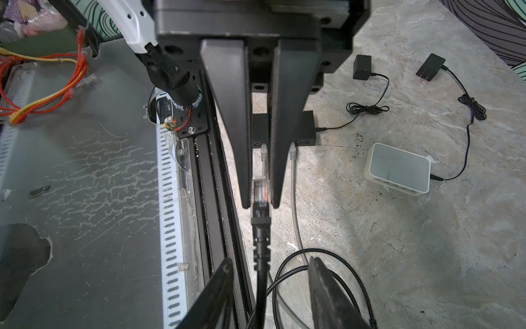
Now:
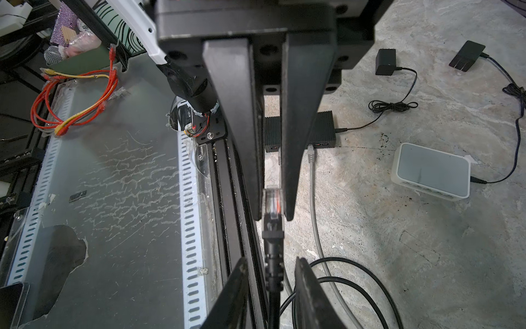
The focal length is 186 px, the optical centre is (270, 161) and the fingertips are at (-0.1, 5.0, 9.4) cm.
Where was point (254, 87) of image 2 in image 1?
[248, 84]
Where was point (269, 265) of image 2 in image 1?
[258, 248]
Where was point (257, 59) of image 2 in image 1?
[250, 59]
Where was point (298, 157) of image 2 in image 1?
[286, 150]
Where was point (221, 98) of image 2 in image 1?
[217, 93]
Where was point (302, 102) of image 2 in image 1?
[290, 101]
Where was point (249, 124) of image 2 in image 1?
[242, 118]
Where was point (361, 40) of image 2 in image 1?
[341, 49]
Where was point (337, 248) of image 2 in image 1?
[316, 240]
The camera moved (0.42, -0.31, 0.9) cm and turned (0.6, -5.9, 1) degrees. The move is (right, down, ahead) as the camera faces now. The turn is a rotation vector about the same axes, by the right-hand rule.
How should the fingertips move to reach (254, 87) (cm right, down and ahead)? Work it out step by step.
Same point in image 1: (248, 84)
Lens distortion: small
With the camera's turn undone = (248, 84) rotated by (-0.6, 5.9, -1) degrees = (266, 87)
Disparity in x = 266 − 254 = 12 px
Pixels from centre = 266 − 270 = -4 px
Depth = (focal length × move right − pixels from centre × move ahead) ÷ disparity = (186 × 0.42 − (-4) × 0.9) ÷ 12 = (78.12 − (-3.6)) ÷ 12 = 81.72 ÷ 12 = 6.8 cm
Right of the camera = (x − centre x) × depth ÷ focal length = (254 − 270) × 6.8 ÷ 186 = -0.6 cm
Down from the camera = (y − centre y) × depth ÷ focal length = (87 − 161) × 6.8 ÷ 186 = -2.7 cm
From the fingertips = (right, down, depth) − fingertips = (-0.6, -2.7, 6.8) − (-0.1, 5.0, 9.4) = (-0.5, -7.7, -2.6) cm
Would the fingertips close on that exact spot? no
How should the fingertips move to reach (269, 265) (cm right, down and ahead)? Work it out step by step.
Same point in image 1: (258, 248)
Lens distortion: small
With the camera's turn undone = (258, 248) rotated by (-0.6, 5.9, -1) degrees = (279, 250)
Disparity in y = 250 − 265 = -15 px
Pixels from centre = 250 − 161 = 89 px
Depth = (focal length × move down − pixels from centre × move ahead) ÷ disparity = (186 × (-0.31) − 89 × 0.9) ÷ (-15) = (-57.66 − 80.1) ÷ (-15) = -137.76 ÷ (-15) = 9.2 cm
Right of the camera ≈ 0.0 cm
Down from the camera ≈ 4.8 cm
From the fingertips = (right, down, depth) − fingertips = (0.0, 4.8, 9.2) − (-0.1, 5.0, 9.4) = (0.1, -0.2, -0.2) cm
Would the fingertips close on that exact spot? yes
